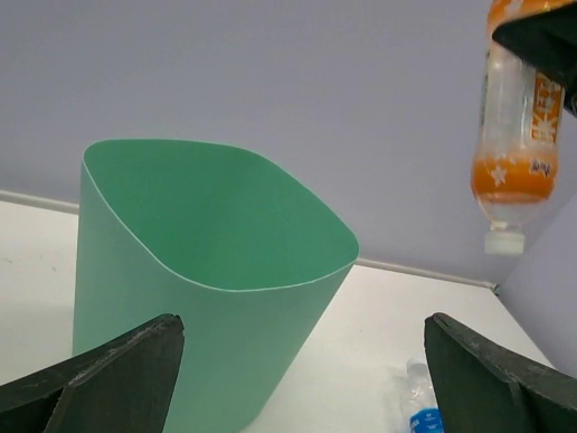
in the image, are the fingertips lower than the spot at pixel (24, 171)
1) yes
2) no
1)
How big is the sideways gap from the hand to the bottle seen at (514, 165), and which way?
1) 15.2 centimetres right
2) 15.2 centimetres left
1)
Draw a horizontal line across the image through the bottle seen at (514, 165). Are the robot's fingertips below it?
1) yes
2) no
1)
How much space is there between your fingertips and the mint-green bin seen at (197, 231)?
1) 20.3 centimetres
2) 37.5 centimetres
2)
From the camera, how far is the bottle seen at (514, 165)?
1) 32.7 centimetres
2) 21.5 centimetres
1)
